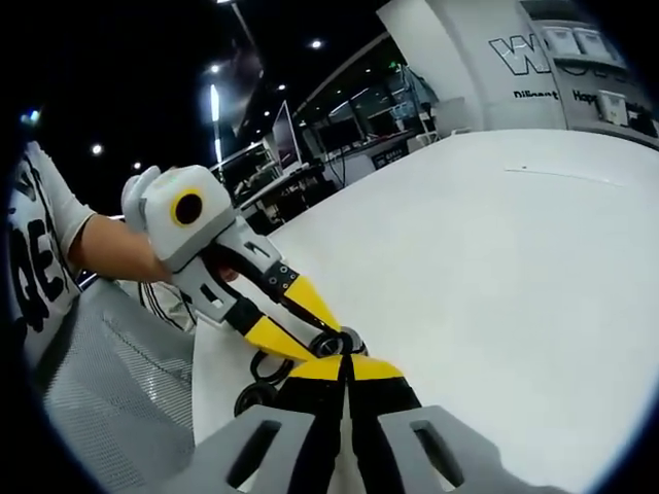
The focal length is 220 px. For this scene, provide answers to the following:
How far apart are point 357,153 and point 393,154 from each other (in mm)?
371

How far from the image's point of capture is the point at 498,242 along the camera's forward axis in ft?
0.547

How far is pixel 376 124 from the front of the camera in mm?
2772

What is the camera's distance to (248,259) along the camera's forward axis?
0.530 ft

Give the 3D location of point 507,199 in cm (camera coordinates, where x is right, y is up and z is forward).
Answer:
(22.1, 7.0, 21.5)

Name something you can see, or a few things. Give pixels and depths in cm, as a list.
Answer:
- wheel (349, 341): 13.6 cm

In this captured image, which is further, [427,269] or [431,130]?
[431,130]

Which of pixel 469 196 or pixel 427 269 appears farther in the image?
pixel 469 196

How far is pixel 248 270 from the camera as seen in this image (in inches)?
6.51

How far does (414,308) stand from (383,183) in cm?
41.6

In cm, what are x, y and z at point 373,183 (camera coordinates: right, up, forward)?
(9.4, 18.2, 54.9)

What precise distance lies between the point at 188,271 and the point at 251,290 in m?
0.177

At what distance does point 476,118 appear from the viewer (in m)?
1.456

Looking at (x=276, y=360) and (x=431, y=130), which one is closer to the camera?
(x=276, y=360)

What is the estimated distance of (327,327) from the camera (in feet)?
0.473

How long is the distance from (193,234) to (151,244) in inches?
1.44

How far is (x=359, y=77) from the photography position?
2.865 m

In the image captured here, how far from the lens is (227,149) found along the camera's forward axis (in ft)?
11.833
